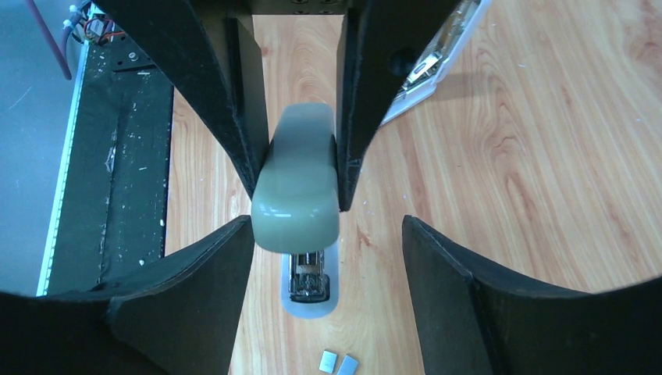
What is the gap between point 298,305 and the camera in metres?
0.152

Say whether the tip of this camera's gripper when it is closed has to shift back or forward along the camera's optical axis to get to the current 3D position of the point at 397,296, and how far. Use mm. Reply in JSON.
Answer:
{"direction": "forward", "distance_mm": 158}

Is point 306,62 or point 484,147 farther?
point 306,62

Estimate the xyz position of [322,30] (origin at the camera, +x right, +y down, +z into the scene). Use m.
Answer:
(-0.007, -0.196, 0.421)

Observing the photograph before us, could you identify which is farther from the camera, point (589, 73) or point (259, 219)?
point (589, 73)

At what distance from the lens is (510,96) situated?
36.4cm

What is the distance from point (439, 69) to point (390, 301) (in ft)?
0.760

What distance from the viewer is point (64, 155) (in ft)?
1.276

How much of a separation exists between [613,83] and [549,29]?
9.3 centimetres

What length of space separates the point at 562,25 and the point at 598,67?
0.217 feet

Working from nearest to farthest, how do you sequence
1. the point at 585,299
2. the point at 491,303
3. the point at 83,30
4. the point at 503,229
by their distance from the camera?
the point at 585,299, the point at 491,303, the point at 503,229, the point at 83,30

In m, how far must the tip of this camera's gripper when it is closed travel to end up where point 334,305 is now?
0.039

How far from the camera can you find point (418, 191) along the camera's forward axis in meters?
0.339

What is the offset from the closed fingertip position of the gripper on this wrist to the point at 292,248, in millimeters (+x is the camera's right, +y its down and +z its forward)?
(-5, 1, -47)

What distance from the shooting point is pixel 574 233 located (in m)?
0.310

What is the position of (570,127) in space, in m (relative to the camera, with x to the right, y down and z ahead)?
(0.253, -0.060, 0.345)

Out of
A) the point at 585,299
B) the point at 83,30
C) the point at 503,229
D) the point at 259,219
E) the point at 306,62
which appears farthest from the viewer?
the point at 83,30

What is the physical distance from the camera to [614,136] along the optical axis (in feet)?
1.107

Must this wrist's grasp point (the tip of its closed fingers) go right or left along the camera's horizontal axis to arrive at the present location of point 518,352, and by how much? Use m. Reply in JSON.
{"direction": "right", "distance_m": 0.040}

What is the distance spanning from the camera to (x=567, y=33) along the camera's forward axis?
1.262 ft

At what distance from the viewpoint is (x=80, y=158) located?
384 millimetres

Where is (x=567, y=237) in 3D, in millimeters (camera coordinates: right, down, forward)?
(223, 49, 309)

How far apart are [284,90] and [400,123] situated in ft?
0.463

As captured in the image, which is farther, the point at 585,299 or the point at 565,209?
the point at 565,209

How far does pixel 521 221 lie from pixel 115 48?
0.520m

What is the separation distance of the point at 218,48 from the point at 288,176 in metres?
0.045

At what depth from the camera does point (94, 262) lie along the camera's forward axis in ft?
1.119
